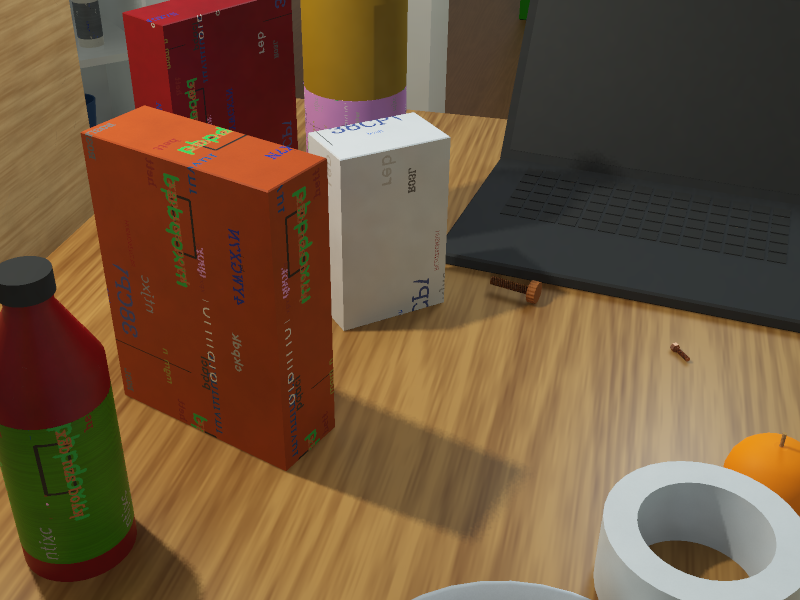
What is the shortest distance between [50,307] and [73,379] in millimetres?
39

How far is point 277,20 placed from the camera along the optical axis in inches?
37.48

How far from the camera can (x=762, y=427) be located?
713 mm

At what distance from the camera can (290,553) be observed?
606mm

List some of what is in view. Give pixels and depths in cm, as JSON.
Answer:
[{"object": "bolt", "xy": [518, 287], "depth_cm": 84.8}, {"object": "laptop", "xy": [651, 158], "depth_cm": 102.7}]

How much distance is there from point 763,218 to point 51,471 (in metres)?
0.70

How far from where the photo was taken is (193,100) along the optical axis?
0.91m

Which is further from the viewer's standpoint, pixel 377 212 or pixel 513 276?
pixel 513 276

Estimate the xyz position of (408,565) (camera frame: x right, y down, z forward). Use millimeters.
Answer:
(5, 159, 599)

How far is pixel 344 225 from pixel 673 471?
1.002ft

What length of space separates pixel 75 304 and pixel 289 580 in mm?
364

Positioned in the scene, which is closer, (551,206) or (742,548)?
(742,548)

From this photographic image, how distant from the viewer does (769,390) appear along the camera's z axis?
2.459 feet

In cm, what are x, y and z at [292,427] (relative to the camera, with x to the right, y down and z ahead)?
(-7.1, 8.4, 65.6)

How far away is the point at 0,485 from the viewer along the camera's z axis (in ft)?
2.14

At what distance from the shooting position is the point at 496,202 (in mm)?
983

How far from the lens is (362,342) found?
797mm

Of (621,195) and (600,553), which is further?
(621,195)
